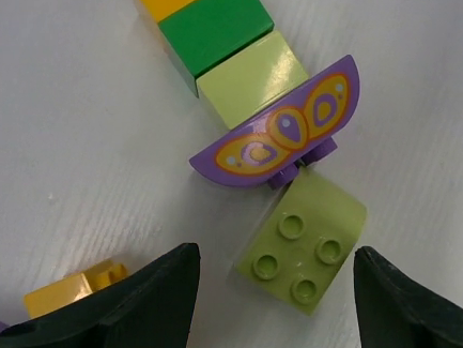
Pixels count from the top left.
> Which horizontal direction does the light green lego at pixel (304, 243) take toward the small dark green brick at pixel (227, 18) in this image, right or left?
Left.
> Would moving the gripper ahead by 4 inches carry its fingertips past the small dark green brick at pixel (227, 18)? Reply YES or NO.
YES.
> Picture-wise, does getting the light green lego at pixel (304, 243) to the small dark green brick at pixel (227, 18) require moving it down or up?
Up.
